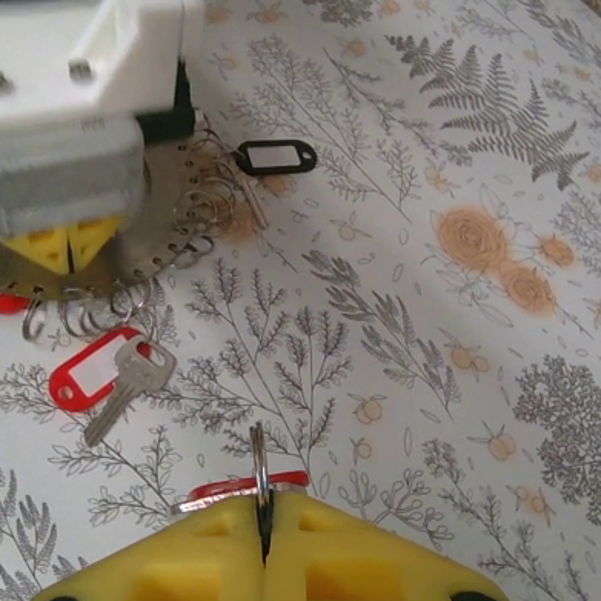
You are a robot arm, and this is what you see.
If the robot pushed the red tag near <82, 381> sideways toward the small black oval tag near <262, 159>, would it push to the left or right, as seen by the camera? -> Right.
If this image were spun half a turn, would the gripper appear right of the red tag near <82, 381>? -> No.
